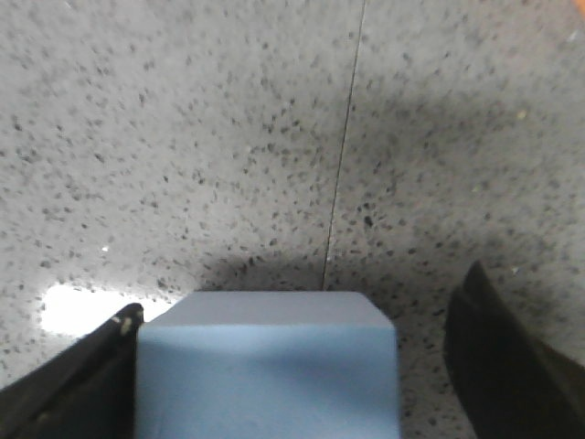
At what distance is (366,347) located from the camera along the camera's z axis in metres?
0.10

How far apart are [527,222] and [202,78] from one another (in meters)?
0.13

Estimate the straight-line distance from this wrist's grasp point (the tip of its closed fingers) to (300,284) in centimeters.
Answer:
4.5

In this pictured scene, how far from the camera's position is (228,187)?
0.16 meters

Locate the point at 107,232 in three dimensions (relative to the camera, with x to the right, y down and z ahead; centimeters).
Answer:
(-6.5, 0.9, 16.3)

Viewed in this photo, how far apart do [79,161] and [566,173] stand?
17.7 cm

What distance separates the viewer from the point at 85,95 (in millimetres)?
167

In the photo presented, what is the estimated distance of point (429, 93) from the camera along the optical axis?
0.550ft

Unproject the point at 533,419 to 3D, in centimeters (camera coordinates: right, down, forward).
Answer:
(4.2, 3.6, 7.7)

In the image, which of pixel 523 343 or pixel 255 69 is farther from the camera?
pixel 255 69

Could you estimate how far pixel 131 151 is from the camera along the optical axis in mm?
165

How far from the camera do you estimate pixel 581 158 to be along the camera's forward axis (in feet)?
0.54

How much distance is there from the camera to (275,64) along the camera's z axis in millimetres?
168

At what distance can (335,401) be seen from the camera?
9.6cm

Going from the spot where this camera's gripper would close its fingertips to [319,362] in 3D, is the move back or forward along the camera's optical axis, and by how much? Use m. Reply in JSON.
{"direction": "back", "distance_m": 0.020}

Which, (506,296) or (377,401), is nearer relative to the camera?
(377,401)

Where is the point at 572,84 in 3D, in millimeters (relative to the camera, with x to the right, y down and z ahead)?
(105, -46, 168)

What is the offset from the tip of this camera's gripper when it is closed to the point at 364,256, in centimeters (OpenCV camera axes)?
(2.4, -1.5, 4.6)

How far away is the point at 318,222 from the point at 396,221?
0.03 meters

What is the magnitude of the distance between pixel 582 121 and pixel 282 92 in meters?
0.11

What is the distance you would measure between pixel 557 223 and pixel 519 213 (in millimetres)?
14

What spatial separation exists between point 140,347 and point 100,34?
0.414 ft

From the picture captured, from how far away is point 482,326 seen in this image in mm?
95

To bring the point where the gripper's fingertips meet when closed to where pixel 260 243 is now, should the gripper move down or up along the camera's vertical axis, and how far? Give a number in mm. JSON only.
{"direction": "up", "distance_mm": 19}

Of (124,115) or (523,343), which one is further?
(124,115)
